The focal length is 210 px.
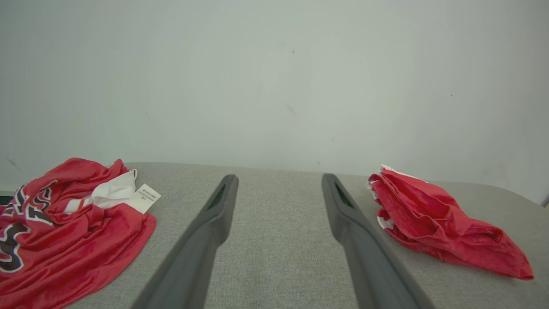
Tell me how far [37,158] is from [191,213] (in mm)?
721

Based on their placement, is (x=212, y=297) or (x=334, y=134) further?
(x=334, y=134)

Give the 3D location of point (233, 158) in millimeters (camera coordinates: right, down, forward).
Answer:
(-129, 32, 701)

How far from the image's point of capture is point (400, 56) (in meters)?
0.63

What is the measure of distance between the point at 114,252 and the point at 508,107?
1187mm

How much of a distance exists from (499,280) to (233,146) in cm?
62.2

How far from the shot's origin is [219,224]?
79mm

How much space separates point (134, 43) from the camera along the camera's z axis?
0.54 meters

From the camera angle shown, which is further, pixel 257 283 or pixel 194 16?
pixel 194 16

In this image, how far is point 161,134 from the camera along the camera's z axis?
2.114 ft

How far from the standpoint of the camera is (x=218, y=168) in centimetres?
43.2

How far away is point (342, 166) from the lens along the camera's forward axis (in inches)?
30.01

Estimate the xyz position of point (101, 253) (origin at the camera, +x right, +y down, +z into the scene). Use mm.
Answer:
(-159, 98, 193)

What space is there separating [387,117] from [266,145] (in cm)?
41.2

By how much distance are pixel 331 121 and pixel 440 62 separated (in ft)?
1.27

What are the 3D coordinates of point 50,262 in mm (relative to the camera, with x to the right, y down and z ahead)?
(-192, 99, 173)

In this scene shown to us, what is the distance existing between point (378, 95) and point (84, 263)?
2.459 feet

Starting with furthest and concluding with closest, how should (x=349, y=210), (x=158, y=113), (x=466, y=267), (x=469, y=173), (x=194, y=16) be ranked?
(x=469, y=173) > (x=158, y=113) > (x=194, y=16) > (x=466, y=267) > (x=349, y=210)

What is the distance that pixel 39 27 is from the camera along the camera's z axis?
498 mm

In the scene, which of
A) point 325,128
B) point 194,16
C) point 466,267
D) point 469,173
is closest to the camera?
point 466,267

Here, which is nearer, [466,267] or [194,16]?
[466,267]

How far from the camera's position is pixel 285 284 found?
204 mm

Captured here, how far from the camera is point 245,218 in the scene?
0.28m
